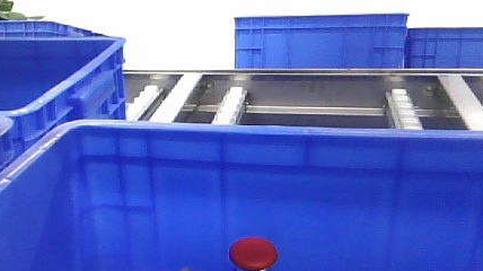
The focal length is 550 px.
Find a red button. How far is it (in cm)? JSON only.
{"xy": [254, 253], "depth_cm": 42.3}
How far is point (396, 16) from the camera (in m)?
1.11
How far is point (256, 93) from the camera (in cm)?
107.5
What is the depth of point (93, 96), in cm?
63.7
